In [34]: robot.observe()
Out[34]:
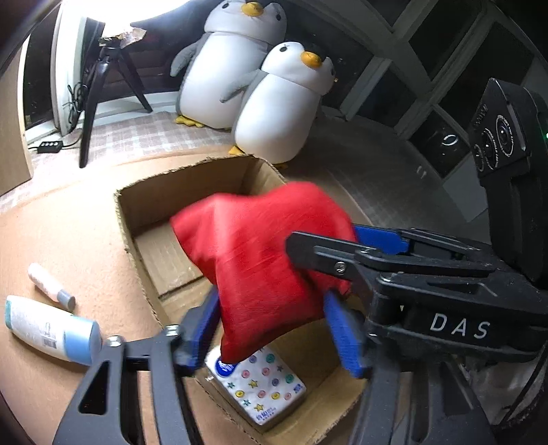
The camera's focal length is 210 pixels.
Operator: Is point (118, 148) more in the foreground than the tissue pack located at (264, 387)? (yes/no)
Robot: no
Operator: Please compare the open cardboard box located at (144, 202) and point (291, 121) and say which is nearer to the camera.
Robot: the open cardboard box located at (144, 202)
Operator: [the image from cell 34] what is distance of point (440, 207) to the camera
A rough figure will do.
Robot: approx. 27 in
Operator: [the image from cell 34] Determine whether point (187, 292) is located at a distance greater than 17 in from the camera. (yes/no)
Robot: no
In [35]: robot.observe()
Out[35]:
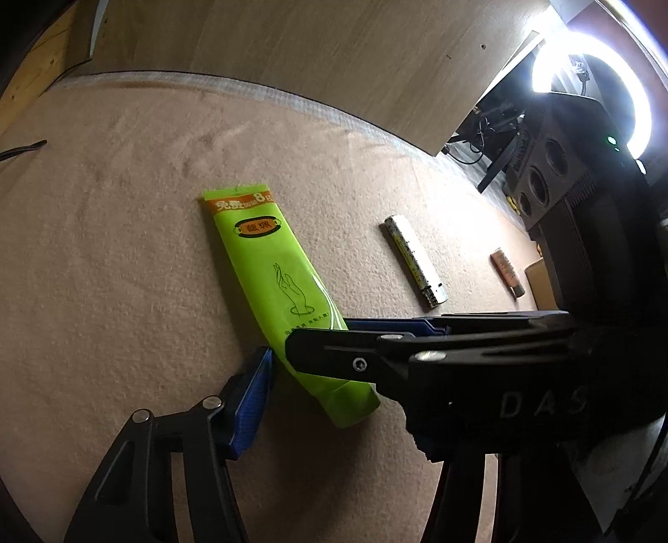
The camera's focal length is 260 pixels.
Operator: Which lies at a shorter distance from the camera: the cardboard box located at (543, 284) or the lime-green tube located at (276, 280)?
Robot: the lime-green tube
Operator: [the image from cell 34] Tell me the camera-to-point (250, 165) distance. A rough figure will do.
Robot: approx. 10 in
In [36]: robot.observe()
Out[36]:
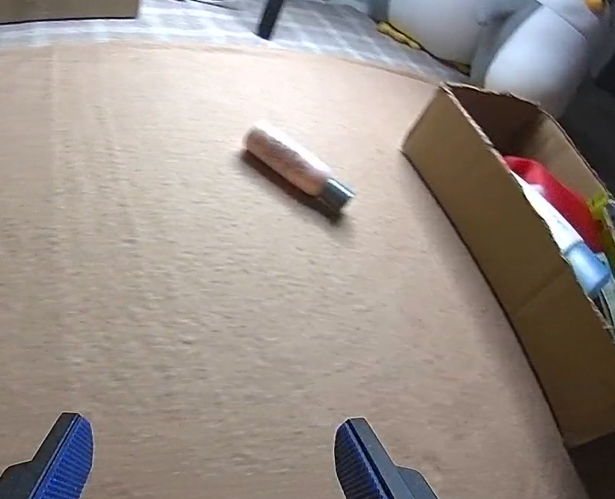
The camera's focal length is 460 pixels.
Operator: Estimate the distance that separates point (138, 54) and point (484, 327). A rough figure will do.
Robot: approx. 12 in
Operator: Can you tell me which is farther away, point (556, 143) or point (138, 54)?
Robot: point (556, 143)
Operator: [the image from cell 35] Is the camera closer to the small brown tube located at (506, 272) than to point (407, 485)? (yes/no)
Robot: no
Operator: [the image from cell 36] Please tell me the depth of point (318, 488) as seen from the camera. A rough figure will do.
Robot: approx. 7 in
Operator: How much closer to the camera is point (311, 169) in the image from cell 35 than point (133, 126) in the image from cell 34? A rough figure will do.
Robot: 4 in
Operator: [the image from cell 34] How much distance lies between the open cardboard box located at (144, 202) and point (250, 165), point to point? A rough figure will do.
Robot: approx. 5 in
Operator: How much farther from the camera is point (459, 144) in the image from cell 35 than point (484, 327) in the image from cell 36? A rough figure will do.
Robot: 7 in
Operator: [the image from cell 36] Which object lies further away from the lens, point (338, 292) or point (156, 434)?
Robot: point (338, 292)
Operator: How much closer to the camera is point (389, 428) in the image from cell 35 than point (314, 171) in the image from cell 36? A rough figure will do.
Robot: 5 in
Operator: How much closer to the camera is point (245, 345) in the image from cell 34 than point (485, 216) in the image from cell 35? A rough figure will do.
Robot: 10 in
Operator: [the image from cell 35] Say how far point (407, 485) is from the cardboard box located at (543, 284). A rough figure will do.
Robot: approx. 15 in
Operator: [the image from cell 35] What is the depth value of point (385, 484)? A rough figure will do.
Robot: approx. 4 in
